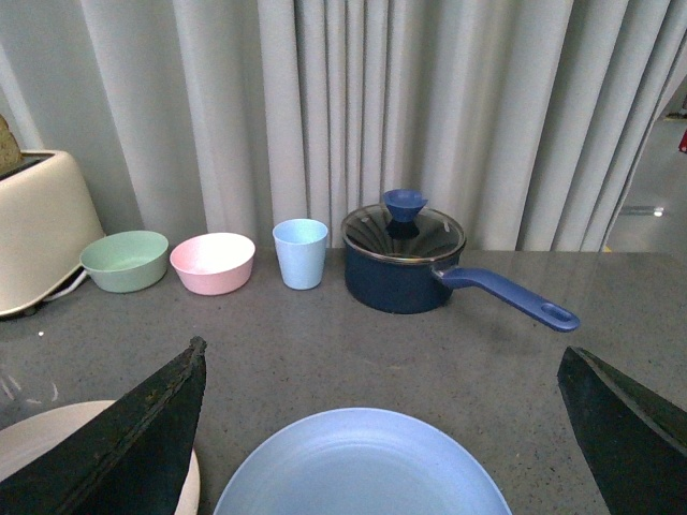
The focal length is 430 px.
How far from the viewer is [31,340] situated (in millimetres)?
513

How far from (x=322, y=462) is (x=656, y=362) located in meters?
0.405

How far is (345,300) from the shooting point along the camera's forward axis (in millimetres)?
591

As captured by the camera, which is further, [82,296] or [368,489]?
[82,296]

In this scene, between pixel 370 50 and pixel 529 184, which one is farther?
pixel 529 184

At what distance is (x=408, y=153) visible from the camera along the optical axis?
2.163ft

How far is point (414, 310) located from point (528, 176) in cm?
28.4

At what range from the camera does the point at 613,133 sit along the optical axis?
594mm

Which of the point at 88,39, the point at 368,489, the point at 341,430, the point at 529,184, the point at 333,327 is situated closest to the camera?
the point at 368,489

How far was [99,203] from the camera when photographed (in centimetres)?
71.3

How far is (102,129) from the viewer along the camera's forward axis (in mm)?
650

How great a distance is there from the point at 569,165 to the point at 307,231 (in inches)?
15.87

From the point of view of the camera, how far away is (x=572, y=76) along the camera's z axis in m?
0.574

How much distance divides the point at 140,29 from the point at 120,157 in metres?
0.194

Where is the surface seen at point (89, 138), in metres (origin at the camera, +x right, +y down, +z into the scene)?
(-0.396, -0.193, 0.660)

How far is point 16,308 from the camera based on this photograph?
54.0 cm

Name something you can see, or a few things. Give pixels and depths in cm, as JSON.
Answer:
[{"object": "blue plate", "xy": [360, 467], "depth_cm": 36.8}, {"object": "pot", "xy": [403, 259], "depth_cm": 52.1}]

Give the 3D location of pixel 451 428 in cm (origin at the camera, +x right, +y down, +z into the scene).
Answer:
(10.4, 16.1, 41.2)
